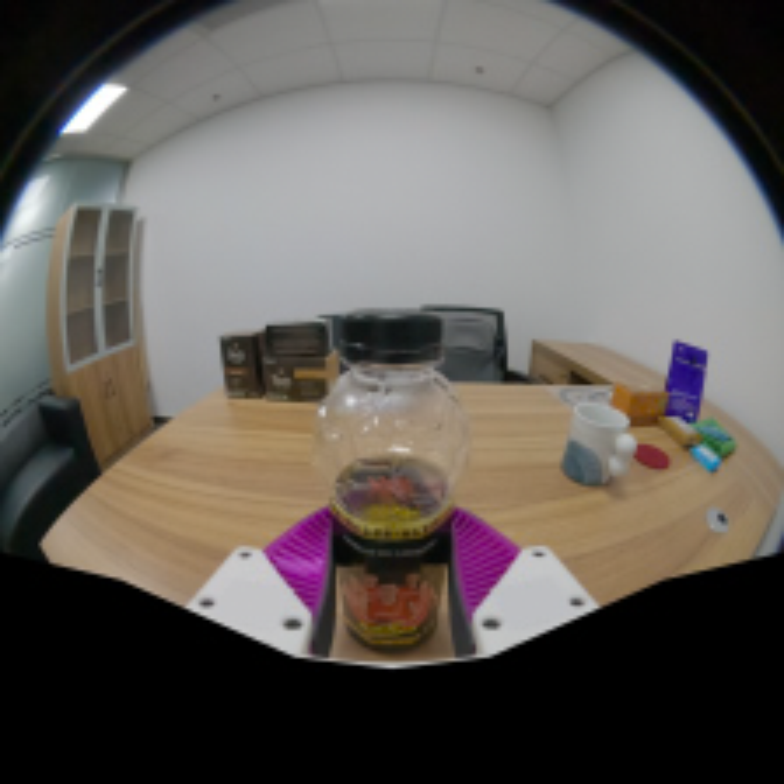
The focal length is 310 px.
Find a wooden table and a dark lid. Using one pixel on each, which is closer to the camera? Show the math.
Wooden table: at (211, 474), depth ≈ 37.0 cm
Dark lid: at (390, 337), depth ≈ 9.5 cm
Compare the depths: 9.5 < 37.0
Closer: dark lid
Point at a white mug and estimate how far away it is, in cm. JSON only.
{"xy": [593, 439], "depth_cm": 32.8}
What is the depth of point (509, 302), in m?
1.746
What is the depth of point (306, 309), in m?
1.769
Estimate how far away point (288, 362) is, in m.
0.611
